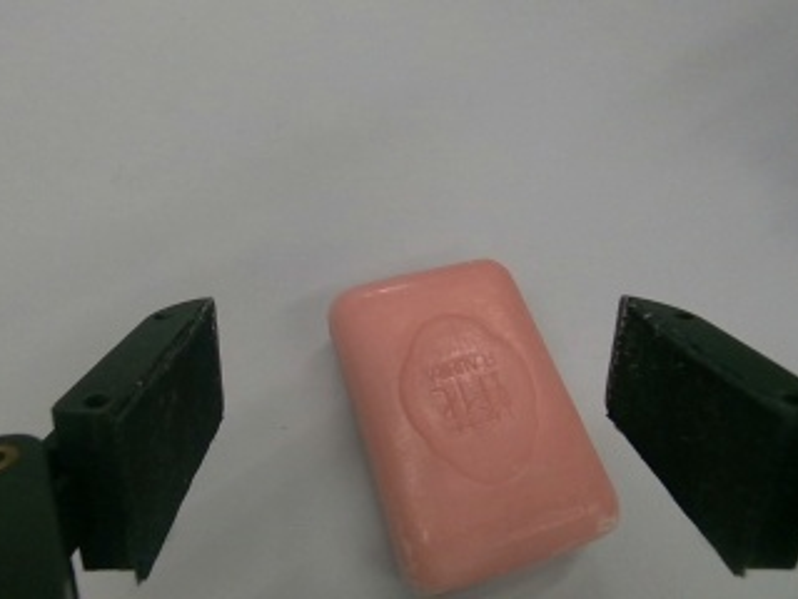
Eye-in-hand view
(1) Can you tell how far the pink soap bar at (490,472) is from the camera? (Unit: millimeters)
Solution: I'd say 123 millimeters.
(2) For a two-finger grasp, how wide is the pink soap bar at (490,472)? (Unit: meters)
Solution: 0.050 meters wide.
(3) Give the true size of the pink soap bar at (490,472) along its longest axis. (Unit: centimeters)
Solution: Looks like 7.4 centimeters.
